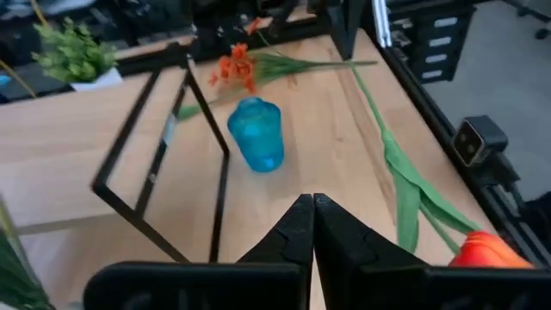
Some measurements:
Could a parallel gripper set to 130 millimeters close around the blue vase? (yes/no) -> yes
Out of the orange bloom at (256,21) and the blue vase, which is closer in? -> That would be the blue vase.
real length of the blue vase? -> It comes to about 104 millimeters.
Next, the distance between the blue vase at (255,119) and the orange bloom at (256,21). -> About 435 millimeters, straight-line.
